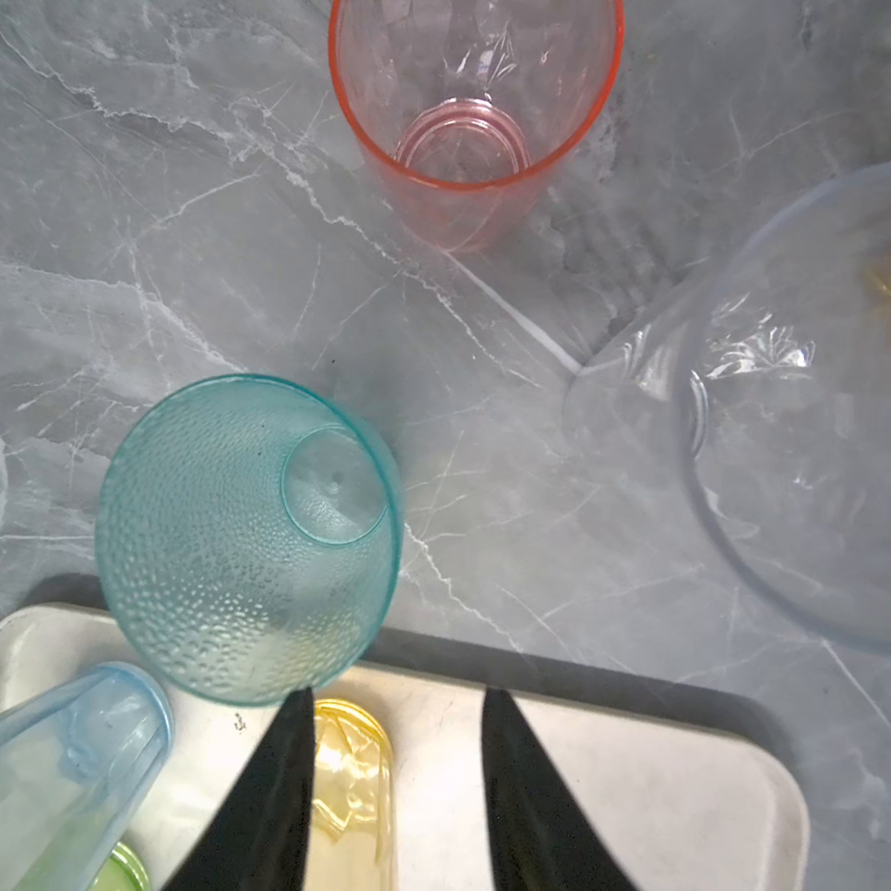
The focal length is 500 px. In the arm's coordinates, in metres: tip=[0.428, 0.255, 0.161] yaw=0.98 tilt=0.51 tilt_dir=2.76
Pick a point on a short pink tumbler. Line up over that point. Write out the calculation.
Short pink tumbler: pixel (472, 85)
Spot straight below the gripper: (423, 553)
Error right in the image: about 0.024 m
Error up in the image: about 0.204 m
Image right, in the arm's axes = (cos(yaw), sin(yaw)) = (cos(0.98), sin(0.98)) = (0.557, 0.830)
Image up, in the arm's axes = (-sin(yaw), cos(yaw)) = (-0.830, 0.557)
Move = error right * image right + error up * image up = 0.024 * (0.557, 0.830) + 0.204 * (-0.830, 0.557) = (-0.156, 0.134) m
Goal = tip + move = (0.428, 0.255) + (-0.156, 0.134) = (0.272, 0.389) m
Length of the move = sqrt((-0.156)^2 + 0.134^2) = 0.206 m
Lined up before the move (within 0.02 m)? 0.206 >= 0.02, so no
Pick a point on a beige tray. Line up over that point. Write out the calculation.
Beige tray: pixel (695, 808)
Spot straight below the gripper: (423, 553)
Error right in the image: about 0.120 m
Error up in the image: about -0.106 m
Image right, in the arm's axes = (cos(yaw), sin(yaw)) = (cos(0.98), sin(0.98)) = (0.557, 0.830)
Image up, in the arm's axes = (-sin(yaw), cos(yaw)) = (-0.830, 0.557)
Move = error right * image right + error up * image up = 0.120 * (0.557, 0.830) + (-0.106) * (-0.830, 0.557) = (0.155, 0.041) m
Goal = tip + move = (0.428, 0.255) + (0.155, 0.041) = (0.583, 0.296) m
Length of the move = sqrt(0.155^2 + 0.041^2) = 0.160 m
Lined up before the move (within 0.02 m)? 0.160 >= 0.02, so no
